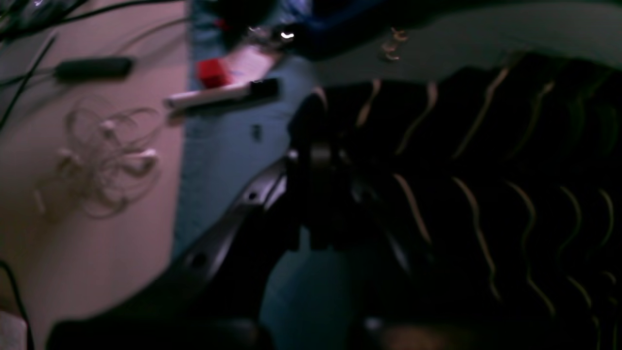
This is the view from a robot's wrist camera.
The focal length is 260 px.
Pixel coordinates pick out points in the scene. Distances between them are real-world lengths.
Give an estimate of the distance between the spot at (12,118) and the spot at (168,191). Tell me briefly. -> Looks like 30.0cm.
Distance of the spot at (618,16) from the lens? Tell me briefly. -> 32.8cm or so.
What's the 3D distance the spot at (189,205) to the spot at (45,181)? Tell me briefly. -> Around 19.8cm, point to point.
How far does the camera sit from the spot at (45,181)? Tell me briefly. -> 31.4cm.
